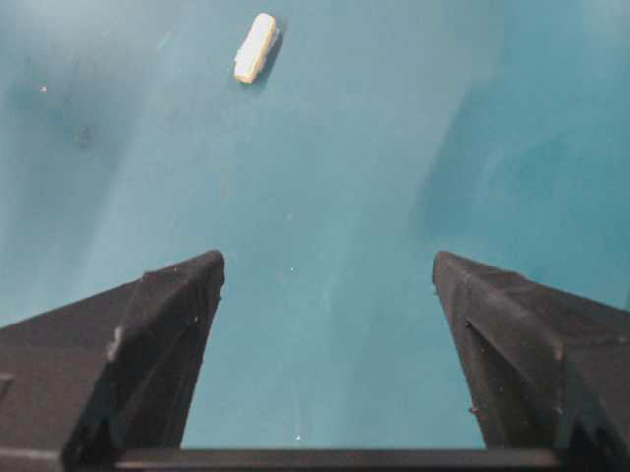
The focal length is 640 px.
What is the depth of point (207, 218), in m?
0.245
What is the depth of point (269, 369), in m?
0.240
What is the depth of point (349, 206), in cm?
24.9
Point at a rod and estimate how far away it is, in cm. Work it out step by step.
Pixel: (256, 46)
Edge pixels: (242, 42), (268, 55)
Span in pixels = √((268 - 242)² + (55 - 42)²) = 29 px
Real span ≈ 1.1 cm
Depth = focal length · real span / span in pixels = 640 · 1.1 / 29 = 24.3 cm
